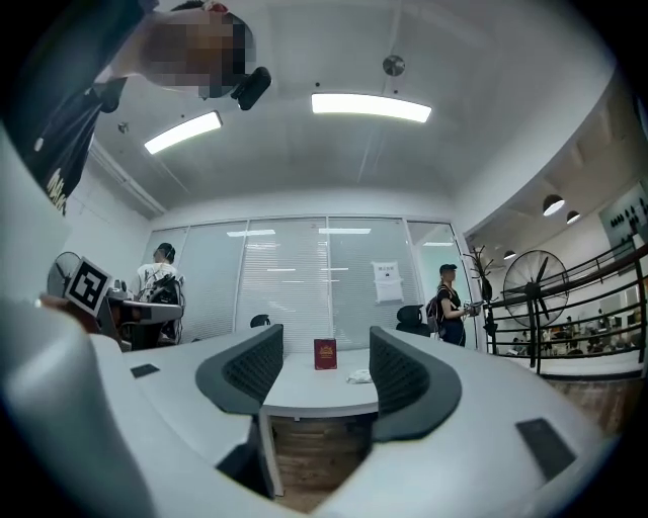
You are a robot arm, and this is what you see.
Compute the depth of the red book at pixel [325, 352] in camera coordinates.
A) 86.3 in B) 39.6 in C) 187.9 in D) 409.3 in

B)

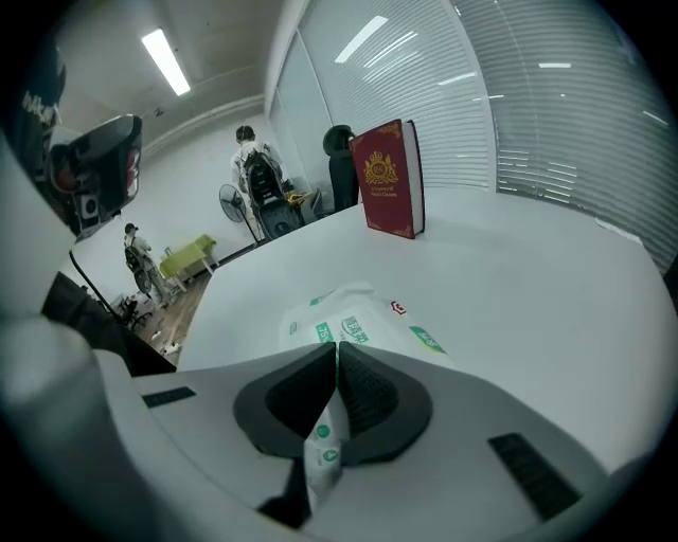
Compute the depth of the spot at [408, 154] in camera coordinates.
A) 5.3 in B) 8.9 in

B)

